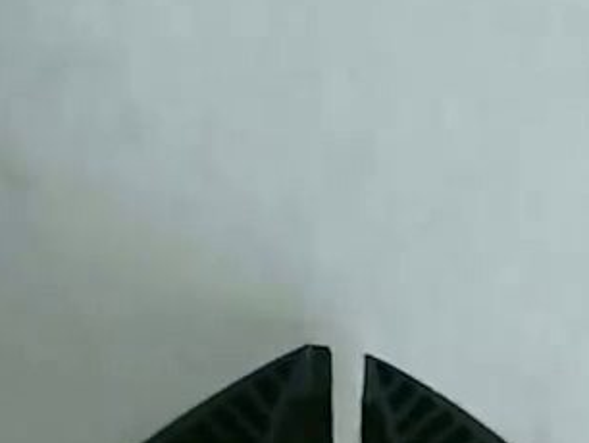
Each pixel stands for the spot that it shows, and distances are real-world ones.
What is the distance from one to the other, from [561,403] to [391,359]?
0.097ft

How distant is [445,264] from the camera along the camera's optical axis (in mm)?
146

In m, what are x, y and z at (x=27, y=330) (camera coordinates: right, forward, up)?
(-0.043, 0.147, -0.018)

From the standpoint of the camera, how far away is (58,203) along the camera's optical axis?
149 mm

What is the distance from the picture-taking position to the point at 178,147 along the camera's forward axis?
15.0 cm

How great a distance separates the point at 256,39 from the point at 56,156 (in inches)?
1.53

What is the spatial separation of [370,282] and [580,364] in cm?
3.8

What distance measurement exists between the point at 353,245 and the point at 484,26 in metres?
0.045

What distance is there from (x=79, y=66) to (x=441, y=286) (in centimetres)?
7.1

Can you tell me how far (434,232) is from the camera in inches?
5.77

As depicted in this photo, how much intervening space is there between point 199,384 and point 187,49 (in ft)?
0.186

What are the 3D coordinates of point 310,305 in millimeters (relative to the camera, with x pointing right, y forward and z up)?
(3, 146, -14)

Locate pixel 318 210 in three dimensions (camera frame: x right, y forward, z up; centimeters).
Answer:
(0.4, 14.8, 0.2)

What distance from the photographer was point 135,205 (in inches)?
5.86

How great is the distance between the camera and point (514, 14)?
151 millimetres

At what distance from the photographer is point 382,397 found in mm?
118

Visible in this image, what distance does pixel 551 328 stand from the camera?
14.4 centimetres

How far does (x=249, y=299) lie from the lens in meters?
0.146
